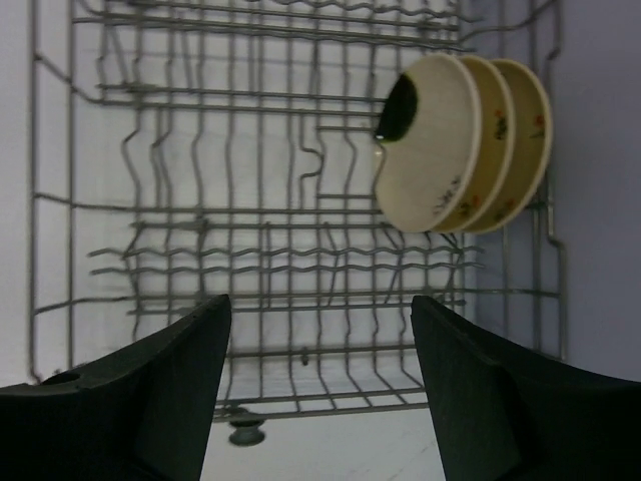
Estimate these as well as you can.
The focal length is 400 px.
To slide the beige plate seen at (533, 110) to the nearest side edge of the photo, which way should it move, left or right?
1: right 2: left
1
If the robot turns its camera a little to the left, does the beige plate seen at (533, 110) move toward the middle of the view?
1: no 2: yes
1
